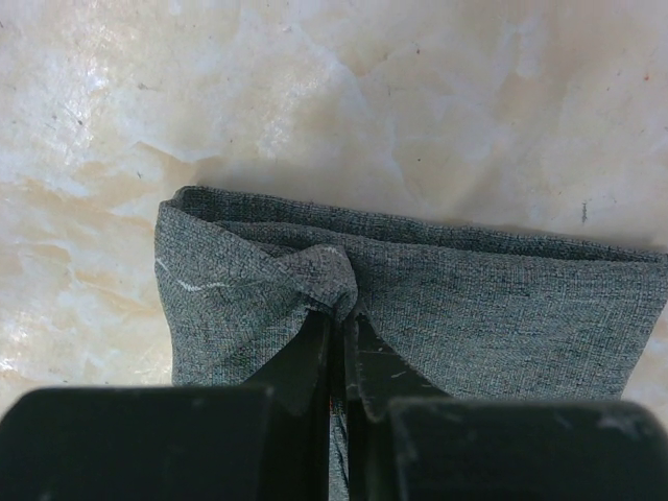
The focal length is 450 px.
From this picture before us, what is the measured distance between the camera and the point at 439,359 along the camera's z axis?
16.6 cm

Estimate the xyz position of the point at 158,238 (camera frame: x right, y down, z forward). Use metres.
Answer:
(-0.055, -0.004, 0.141)

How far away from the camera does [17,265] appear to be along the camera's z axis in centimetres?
16.9

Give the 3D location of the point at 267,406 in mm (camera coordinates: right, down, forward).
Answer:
(-5, 12, 34)

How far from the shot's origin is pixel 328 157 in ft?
0.467

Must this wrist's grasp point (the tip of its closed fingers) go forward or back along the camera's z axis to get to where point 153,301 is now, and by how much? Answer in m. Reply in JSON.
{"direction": "forward", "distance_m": 0.022}

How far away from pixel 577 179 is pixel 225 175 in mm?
112

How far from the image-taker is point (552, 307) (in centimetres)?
15.2

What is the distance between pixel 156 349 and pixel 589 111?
175 millimetres

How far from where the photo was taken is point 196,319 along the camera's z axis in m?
0.150

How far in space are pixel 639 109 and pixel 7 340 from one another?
0.243 meters

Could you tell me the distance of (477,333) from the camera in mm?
160

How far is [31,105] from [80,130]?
16mm

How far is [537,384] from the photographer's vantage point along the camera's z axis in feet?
0.557

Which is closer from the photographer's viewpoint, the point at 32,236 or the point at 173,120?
the point at 173,120

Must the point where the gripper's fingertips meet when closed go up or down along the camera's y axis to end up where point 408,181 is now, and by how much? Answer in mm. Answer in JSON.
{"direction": "up", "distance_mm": 42}

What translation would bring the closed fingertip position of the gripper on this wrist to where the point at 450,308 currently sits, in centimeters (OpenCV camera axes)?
(3.8, 0.1, 0.6)

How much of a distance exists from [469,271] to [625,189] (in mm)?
55

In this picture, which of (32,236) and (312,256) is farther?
(32,236)

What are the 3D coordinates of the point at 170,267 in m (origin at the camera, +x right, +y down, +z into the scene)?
(-0.052, 0.005, 0.143)

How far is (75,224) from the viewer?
0.159 metres

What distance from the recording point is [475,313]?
156mm

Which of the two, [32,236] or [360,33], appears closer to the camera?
[360,33]

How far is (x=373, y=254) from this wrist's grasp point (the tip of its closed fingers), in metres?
0.021

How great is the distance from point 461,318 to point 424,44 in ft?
0.295
